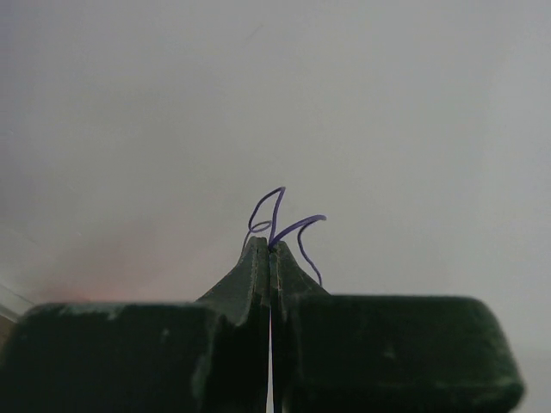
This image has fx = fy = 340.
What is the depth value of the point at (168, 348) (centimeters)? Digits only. 3.1
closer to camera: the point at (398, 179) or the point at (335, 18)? point at (335, 18)
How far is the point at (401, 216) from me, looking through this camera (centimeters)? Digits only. 31.1
